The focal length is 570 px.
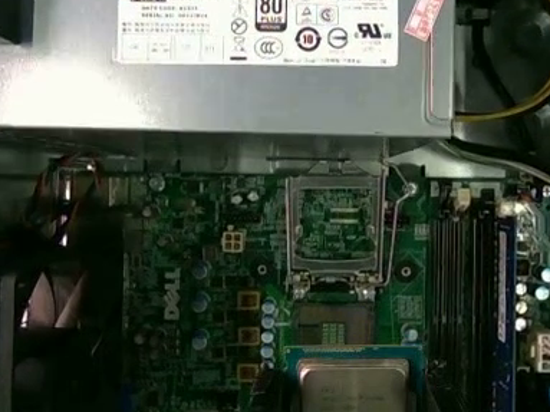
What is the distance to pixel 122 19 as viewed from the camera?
15.8cm

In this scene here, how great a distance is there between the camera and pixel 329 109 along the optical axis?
0.156 metres

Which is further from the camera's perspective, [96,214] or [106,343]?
[96,214]

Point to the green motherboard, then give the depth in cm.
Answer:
(193, 277), 30.2 cm

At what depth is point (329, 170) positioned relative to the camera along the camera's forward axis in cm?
29.6

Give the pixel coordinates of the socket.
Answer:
[329,323]

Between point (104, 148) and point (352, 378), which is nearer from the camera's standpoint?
point (352, 378)

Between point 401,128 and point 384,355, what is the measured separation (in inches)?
2.47

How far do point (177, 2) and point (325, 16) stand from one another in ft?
0.135

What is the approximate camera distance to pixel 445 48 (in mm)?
153

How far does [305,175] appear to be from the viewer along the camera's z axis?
297mm

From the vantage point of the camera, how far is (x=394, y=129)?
0.509 feet

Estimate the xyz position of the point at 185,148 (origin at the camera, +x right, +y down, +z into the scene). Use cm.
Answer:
(-3.7, -2.4, 23.9)

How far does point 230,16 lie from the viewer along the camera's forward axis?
15.6 cm

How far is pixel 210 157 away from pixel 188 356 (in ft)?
0.342

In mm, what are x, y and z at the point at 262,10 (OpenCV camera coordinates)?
(-4, -54, 156)

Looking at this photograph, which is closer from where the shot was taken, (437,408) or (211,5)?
(437,408)

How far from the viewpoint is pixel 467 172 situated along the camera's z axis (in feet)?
0.984

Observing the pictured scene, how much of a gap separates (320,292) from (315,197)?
0.162 ft
